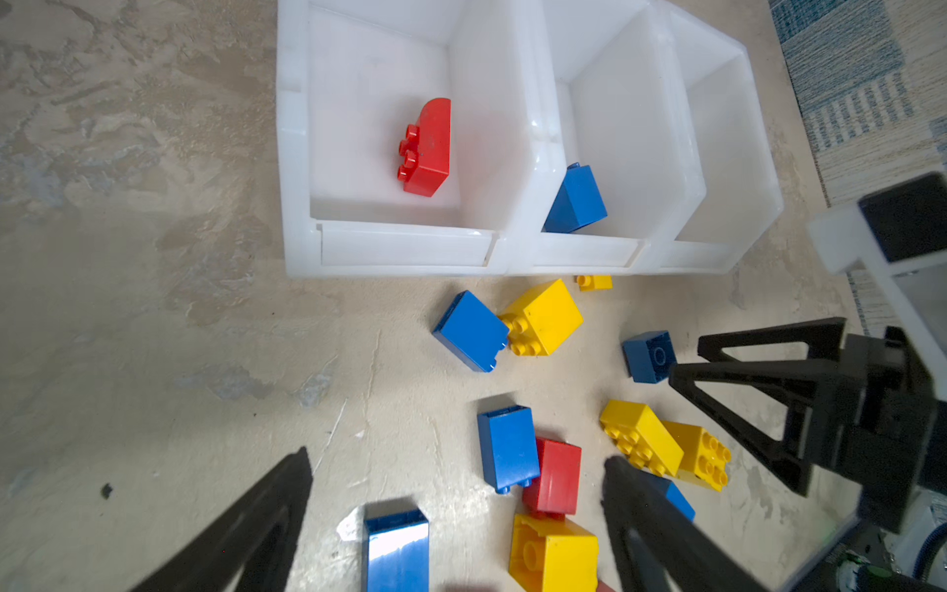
Q: Grasp planning: width of the blue brick at (504, 426)? [centimeters] No need to be exact. Just the number.
A: 3
